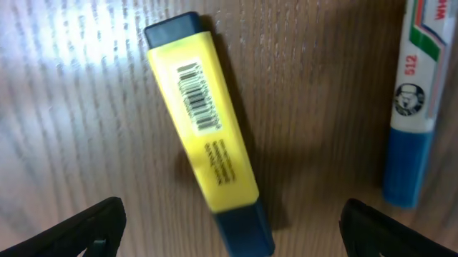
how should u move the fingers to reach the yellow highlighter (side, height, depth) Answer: Left 1.0 centimetres; up 2.9 centimetres; forward 1.2 centimetres
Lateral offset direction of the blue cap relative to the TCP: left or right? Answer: Right
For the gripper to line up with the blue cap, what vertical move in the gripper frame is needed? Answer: Up 1.2 centimetres
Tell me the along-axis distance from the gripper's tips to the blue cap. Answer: 1.2 centimetres
